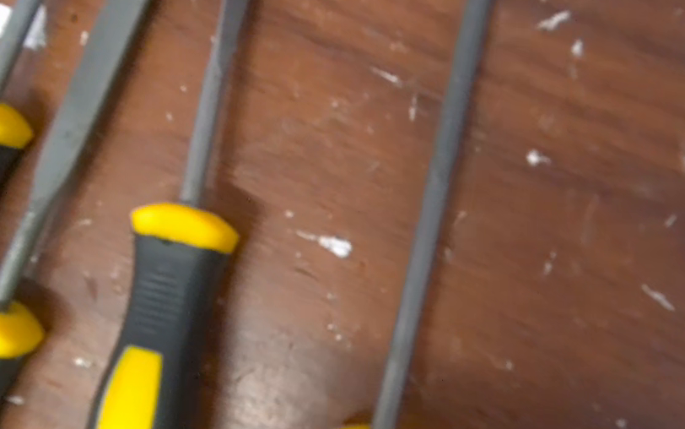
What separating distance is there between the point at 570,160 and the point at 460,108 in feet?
0.067

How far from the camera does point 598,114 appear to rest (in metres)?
0.099

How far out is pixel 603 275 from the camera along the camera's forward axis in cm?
9.8

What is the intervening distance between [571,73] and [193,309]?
0.075 m

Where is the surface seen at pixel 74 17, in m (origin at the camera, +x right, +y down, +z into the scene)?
(-0.053, -0.036, 0.113)

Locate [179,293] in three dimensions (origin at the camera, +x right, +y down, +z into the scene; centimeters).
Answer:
(-2.8, 1.3, 9.6)

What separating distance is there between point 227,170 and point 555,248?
0.198ft

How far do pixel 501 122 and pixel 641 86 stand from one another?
0.023m

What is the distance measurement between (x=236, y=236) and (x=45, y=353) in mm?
46

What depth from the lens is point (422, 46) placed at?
0.103 metres

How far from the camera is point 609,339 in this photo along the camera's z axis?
0.320 feet

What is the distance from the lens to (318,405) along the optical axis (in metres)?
0.103

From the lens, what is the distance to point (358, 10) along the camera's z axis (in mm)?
105

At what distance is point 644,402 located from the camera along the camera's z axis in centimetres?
9.6

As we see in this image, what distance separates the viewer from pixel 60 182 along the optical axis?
109mm

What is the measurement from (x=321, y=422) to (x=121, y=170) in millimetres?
59

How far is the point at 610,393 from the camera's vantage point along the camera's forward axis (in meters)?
0.097

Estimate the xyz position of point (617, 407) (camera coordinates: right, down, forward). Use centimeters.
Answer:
(4.7, 3.1, 9.7)
